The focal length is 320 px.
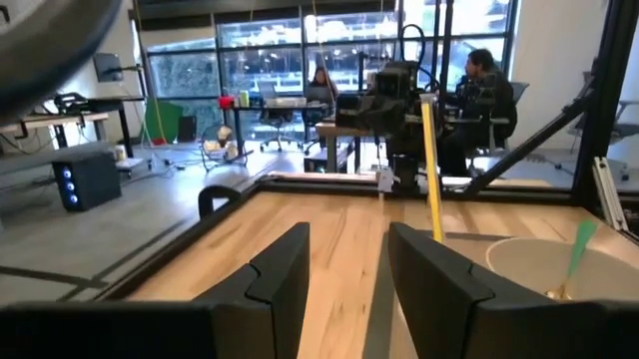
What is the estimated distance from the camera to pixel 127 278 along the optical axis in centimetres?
43.8

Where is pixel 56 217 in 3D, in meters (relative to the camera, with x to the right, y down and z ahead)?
(-2.515, 0.332, 3.032)

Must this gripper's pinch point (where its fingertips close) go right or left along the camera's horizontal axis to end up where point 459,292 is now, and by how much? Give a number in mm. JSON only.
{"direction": "right", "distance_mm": 17}

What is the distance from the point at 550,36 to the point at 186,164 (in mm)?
4989

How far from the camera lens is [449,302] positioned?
2.62 inches

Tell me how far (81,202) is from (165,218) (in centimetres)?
95.9

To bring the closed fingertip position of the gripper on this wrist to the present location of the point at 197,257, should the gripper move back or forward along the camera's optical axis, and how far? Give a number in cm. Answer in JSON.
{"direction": "forward", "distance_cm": 41.2}

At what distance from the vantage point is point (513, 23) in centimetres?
372.9

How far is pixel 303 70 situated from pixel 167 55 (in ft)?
6.969

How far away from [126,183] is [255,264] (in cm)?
466.8

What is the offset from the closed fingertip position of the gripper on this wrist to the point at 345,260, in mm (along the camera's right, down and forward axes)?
(27, 101, 391)

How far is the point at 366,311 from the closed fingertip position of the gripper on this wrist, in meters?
0.312

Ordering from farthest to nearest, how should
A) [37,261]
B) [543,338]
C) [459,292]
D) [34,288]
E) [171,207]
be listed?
[171,207]
[37,261]
[34,288]
[459,292]
[543,338]

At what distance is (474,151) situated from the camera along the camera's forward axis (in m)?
3.228

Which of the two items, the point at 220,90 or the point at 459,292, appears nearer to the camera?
the point at 459,292

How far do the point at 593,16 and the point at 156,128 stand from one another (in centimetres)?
588.6

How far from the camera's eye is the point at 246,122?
16.688ft

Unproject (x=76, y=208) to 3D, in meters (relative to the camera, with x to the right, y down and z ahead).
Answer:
(-2.425, 0.257, 3.163)

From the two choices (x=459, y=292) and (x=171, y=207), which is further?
(x=171, y=207)

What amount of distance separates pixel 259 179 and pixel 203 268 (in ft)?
1.347

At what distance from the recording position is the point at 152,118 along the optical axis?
5.037m

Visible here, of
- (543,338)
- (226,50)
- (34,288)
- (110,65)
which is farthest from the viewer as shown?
(226,50)

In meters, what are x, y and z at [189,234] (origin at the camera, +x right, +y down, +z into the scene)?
(-0.235, 0.092, 0.572)

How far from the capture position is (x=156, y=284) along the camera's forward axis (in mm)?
451

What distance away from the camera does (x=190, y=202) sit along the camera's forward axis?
10.900ft

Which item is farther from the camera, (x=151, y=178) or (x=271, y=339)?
(x=151, y=178)

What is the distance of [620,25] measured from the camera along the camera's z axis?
0.570 meters
